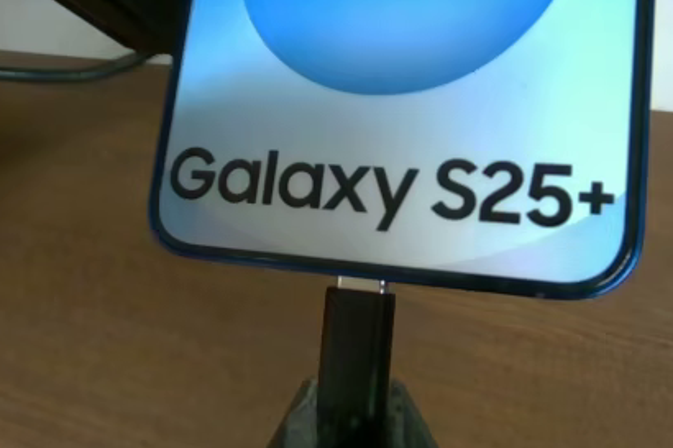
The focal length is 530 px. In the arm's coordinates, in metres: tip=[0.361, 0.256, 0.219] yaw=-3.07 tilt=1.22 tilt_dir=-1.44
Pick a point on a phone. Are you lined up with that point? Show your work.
Phone: at (404, 143)
Spot straight below the gripper: (363, 403)
Error right in the picture: about 0.012 m
Error up in the picture: about 0.022 m
Picture right, in the arm's axes = (cos(yaw), sin(yaw)) = (cos(-3.07), sin(-3.07)) = (-0.997, -0.072)
Picture up, in the arm's axes = (-sin(yaw), cos(yaw)) = (0.072, -0.997)
Move = error right * picture right + error up * picture up = 0.012 * (-0.997, -0.072) + 0.022 * (0.072, -0.997) = (-0.010, -0.023) m
Target = tip + move = (0.361, 0.256) + (-0.010, -0.023) = (0.351, 0.233) m
Distance to move = sqrt((-0.010)^2 + (-0.023)^2) = 0.025 m
Lined up (within 0.02 m)? 0.025 >= 0.02, so no
